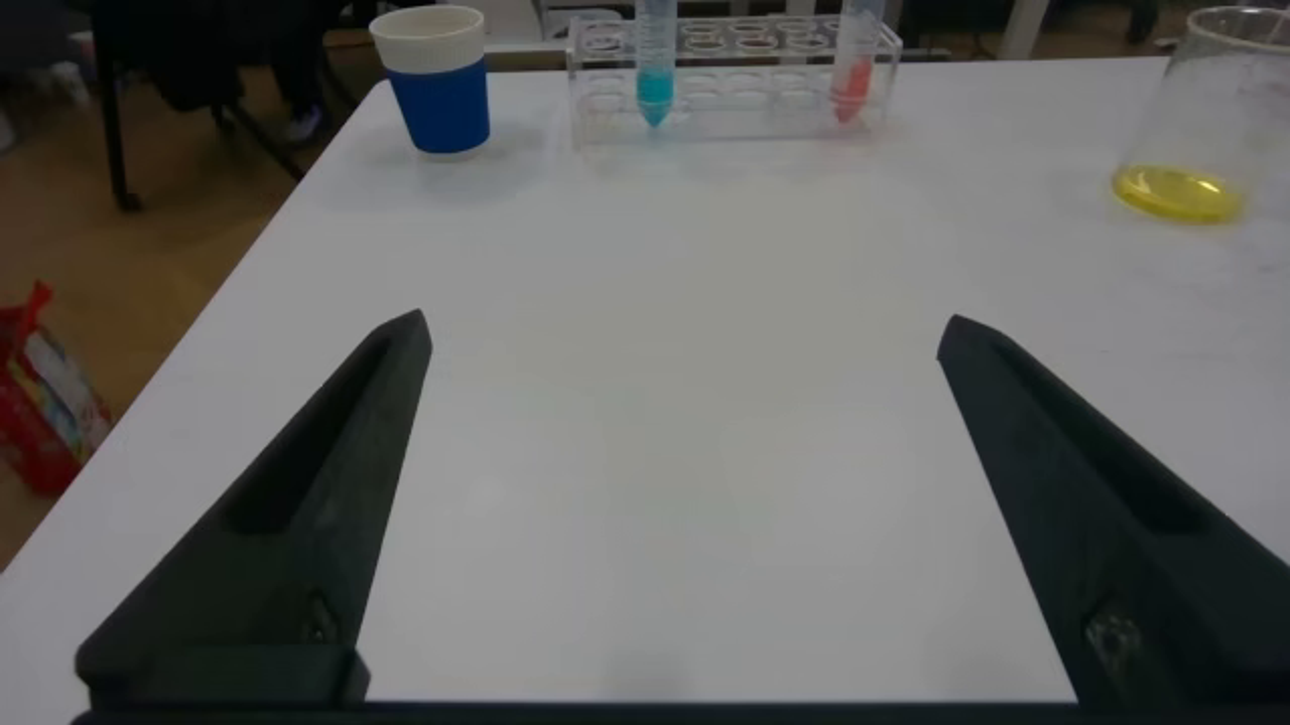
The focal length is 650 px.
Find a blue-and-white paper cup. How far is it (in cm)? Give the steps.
Pixel: (428, 39)
Endpoints: (391, 84), (483, 78)
Size in pixels = √((483 − 391)² + (84 − 78)²) = 92 px
Real size ≈ 6.3 cm
Distance = focal length × real size / size in pixels = 650 × 6.3 / 92 = 44.5 cm
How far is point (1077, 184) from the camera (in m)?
0.449
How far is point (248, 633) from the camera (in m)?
0.071
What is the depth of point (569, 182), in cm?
46.0
